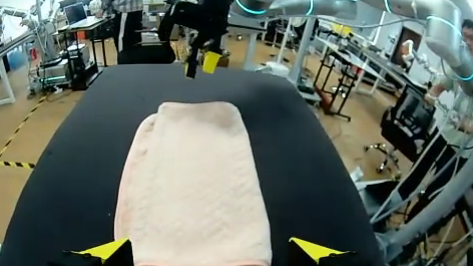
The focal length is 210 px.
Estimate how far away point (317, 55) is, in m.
3.591
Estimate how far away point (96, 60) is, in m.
2.094
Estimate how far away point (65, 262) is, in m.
0.065
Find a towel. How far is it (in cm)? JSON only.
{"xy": [190, 208], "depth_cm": 27.4}
